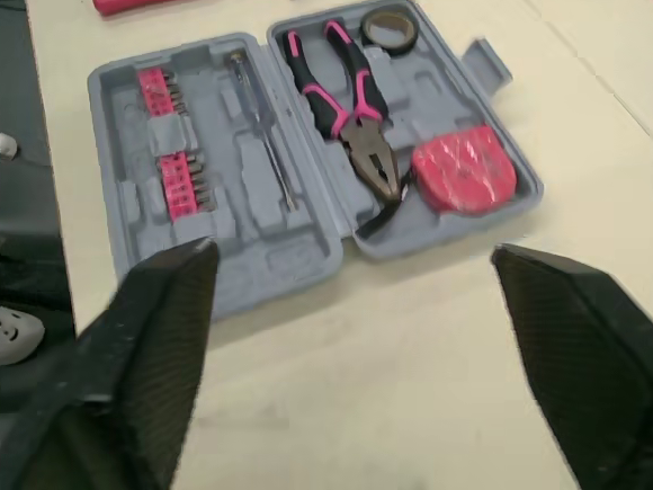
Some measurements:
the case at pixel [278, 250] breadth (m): 0.248
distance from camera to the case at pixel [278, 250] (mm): 252
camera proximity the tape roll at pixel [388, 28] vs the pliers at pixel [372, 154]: pliers
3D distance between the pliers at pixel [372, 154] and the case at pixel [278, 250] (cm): 8.4
